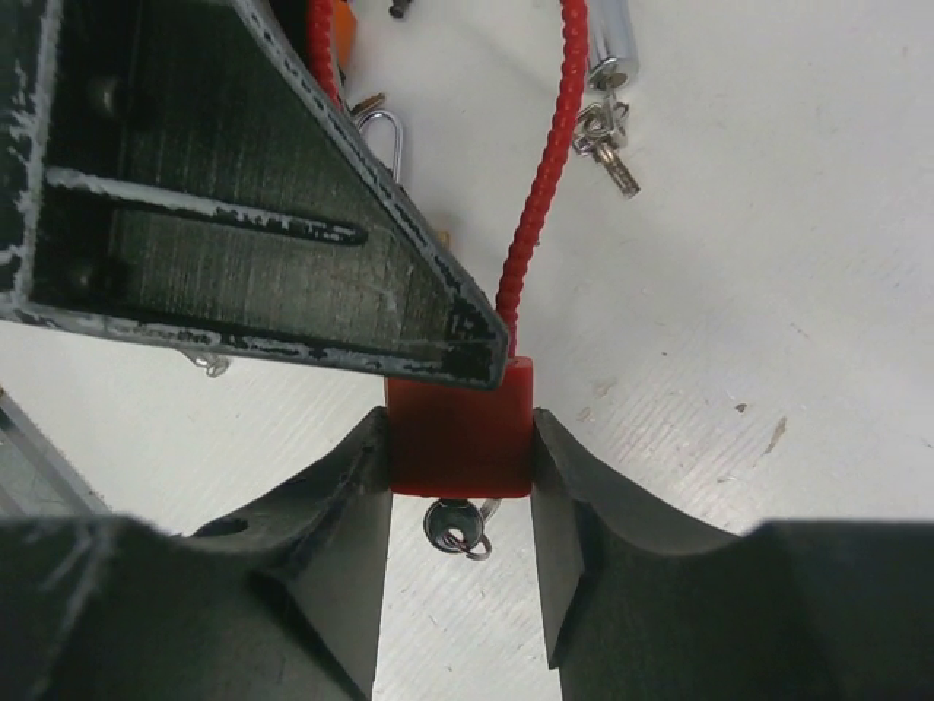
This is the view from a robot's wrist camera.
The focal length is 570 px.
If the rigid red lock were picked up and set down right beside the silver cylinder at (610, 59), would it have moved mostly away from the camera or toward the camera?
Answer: away from the camera
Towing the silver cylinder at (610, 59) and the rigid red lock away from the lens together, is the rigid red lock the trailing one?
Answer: yes
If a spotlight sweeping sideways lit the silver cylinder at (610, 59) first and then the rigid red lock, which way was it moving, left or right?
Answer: left
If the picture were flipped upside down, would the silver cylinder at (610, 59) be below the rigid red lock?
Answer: yes
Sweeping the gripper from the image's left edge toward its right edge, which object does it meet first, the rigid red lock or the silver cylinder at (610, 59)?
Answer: the rigid red lock
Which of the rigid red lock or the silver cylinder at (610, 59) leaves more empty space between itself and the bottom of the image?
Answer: the silver cylinder
